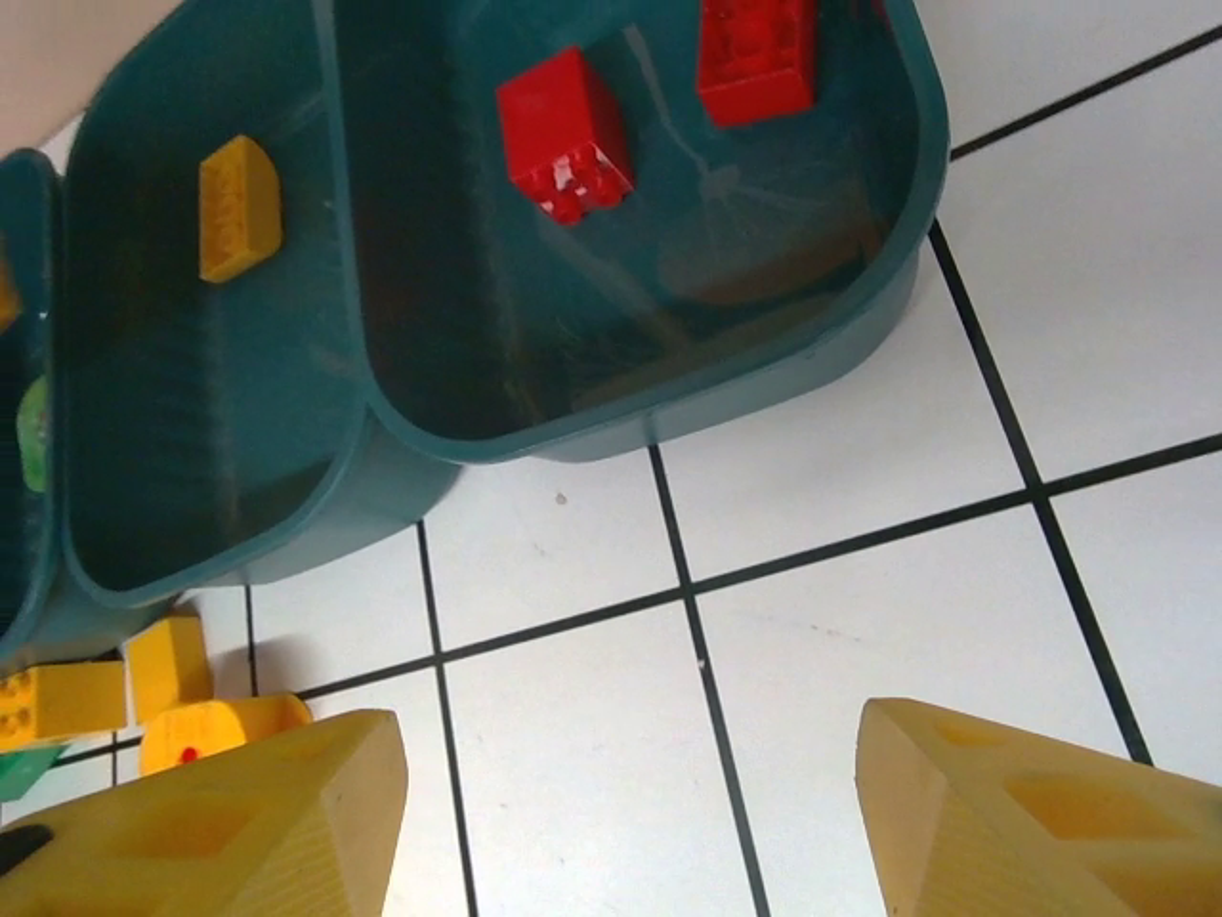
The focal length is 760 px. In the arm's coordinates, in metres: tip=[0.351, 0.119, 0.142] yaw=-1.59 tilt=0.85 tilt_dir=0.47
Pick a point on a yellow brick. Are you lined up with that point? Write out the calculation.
Yellow brick: at (65, 702)
Spot straight below the gripper: (854, 700)
Offset right in the image ≈ -0.335 m
Offset up in the image ≈ -0.001 m
Image right, in the arm's axes = (cos(yaw), sin(yaw)) = (cos(-1.59), sin(-1.59)) = (-0.019, -1.000)
Image up, in the arm's axes = (-sin(yaw), cos(yaw)) = (1.000, -0.019)
Move = offset right * image right + offset up * image up = -0.335 * (-0.019, -1.000) + (-0.001) * (1.000, -0.019) = (0.005, 0.335) m
New position = tip + move = (0.351, 0.119) + (0.005, 0.335) = (0.356, 0.454) m
Length of the move = sqrt(0.005^2 + 0.335^2) = 0.335 m
Lined up (within 0.02 m)? 0.335 >= 0.02, so no
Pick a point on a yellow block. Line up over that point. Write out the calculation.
Yellow block: at (239, 182)
Spot straight below the gripper: (854, 700)
Offset right in the image ≈ -0.245 m
Offset up in the image ≈ 0.228 m
Image right, in the arm's axes = (cos(yaw), sin(yaw)) = (cos(-1.59), sin(-1.59)) = (-0.019, -1.000)
Image up, in the arm's axes = (-sin(yaw), cos(yaw)) = (1.000, -0.019)
Move = offset right * image right + offset up * image up = -0.245 * (-0.019, -1.000) + 0.228 * (1.000, -0.019) = (0.233, 0.241) m
New position = tip + move = (0.351, 0.119) + (0.233, 0.241) = (0.584, 0.360) m
Length of the move = sqrt(0.233^2 + 0.241^2) = 0.335 m
Lined up to begin with (within 0.02 m)? 0.335 >= 0.02, so no
